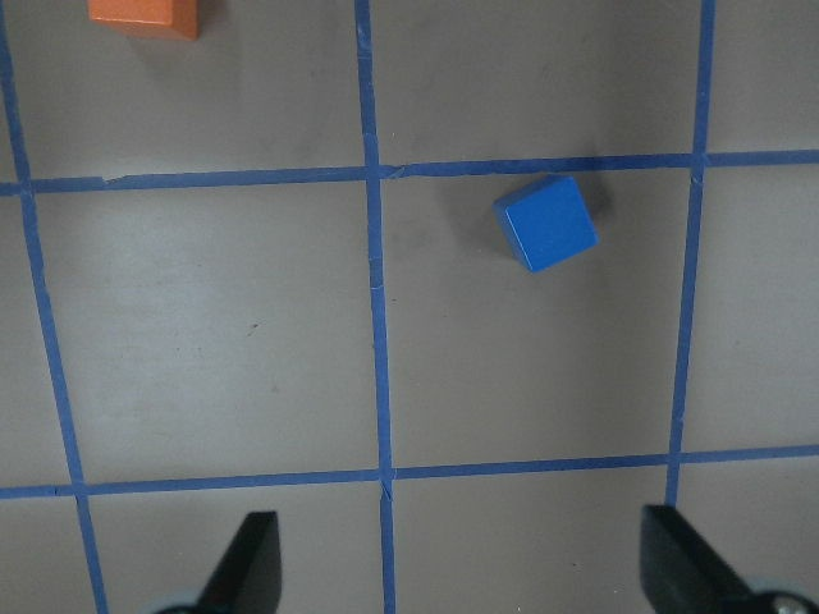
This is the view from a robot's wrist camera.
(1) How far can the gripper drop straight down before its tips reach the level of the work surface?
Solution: Roughly 11.7 in.
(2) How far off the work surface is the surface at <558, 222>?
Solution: Roughly 2.0 in.
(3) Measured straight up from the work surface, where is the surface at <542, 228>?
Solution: Roughly 2.0 in.
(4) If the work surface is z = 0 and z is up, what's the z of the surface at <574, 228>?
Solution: Roughly 2.0 in.
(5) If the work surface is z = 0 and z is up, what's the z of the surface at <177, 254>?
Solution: Roughly 0.0 in.
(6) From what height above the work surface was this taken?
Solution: Roughly 17.3 in.
